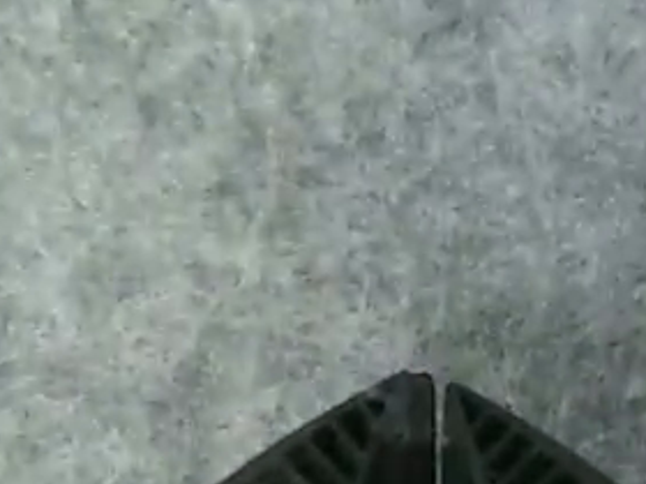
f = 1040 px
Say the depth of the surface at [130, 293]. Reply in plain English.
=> Roughly 14.4 centimetres.
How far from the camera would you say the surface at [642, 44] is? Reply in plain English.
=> It's about 13.6 centimetres away.
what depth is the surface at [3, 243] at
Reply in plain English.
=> The depth is 14.7 centimetres.
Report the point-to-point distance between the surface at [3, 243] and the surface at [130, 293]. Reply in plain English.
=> Around 1.8 centimetres.
